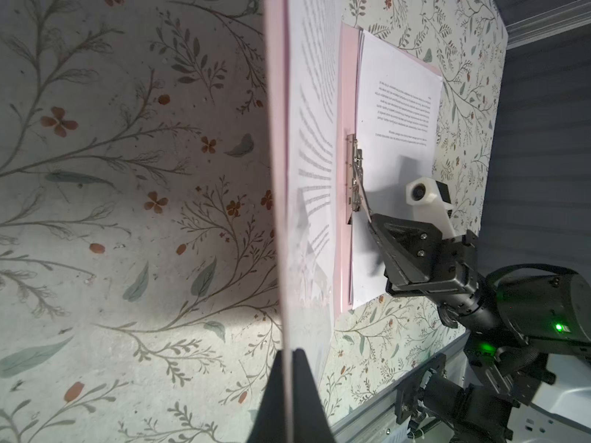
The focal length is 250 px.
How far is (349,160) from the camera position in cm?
28.3

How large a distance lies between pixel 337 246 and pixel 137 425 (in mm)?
226

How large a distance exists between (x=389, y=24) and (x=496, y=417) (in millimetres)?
549

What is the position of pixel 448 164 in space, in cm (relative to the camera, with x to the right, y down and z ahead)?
(28.7, -10.1, 47.7)

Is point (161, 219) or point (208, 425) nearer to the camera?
point (161, 219)

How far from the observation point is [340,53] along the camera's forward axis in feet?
0.84

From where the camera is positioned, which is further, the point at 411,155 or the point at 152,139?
the point at 411,155

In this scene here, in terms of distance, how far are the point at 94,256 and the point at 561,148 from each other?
882 mm

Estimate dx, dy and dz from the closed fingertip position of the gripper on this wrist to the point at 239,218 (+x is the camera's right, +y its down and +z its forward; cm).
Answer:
(-4.5, -5.3, 11.6)

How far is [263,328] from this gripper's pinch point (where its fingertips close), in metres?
0.15

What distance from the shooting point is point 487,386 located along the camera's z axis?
0.31 meters

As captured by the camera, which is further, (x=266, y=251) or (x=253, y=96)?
(x=266, y=251)

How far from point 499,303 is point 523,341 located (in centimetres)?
4.5

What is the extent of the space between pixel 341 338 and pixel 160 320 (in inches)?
8.91

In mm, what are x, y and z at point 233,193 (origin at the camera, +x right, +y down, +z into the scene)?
(-51, -21, 204)

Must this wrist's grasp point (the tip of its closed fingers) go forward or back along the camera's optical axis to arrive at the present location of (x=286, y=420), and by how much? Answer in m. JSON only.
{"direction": "back", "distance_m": 0.030}

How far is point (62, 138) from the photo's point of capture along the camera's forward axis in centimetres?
13.5

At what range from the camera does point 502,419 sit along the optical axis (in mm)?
383

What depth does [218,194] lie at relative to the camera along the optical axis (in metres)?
0.20

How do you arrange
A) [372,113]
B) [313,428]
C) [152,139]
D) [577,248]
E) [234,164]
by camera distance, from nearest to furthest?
1. [313,428]
2. [152,139]
3. [234,164]
4. [372,113]
5. [577,248]

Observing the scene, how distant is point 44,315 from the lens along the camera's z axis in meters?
0.14

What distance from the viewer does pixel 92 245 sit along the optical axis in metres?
0.15

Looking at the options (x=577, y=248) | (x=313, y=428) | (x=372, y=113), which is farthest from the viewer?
(x=577, y=248)

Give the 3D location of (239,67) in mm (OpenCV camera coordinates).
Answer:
(-44, -113, 194)

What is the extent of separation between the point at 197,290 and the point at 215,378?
0.08 metres

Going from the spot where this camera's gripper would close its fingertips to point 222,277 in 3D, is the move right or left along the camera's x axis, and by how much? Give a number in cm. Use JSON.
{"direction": "left", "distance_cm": 5.8}

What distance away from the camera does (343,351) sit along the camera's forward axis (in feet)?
1.08
